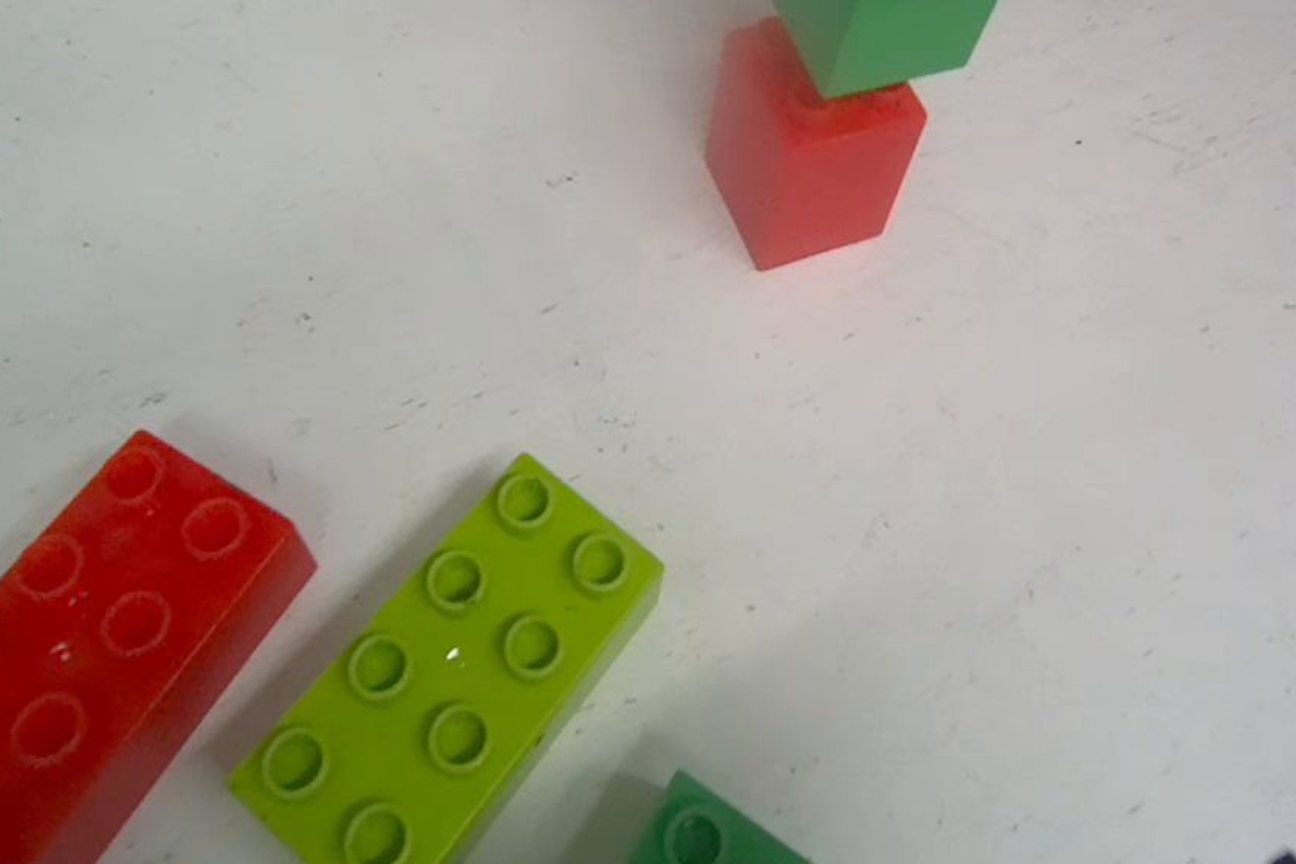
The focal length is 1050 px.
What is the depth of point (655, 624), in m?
0.190
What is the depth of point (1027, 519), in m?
0.212
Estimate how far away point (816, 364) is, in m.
0.222
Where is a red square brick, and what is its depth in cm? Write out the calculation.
Pixel: (812, 158)
Endpoints: (710, 121), (897, 196)
Size in pixels = √((897 − 710)² + (196 − 121)²) = 201 px
Actual size ≈ 4.2 cm
Distance = focal length × actual size ÷ size in pixels = 1050 × 4.2 ÷ 201 = 21.9 cm
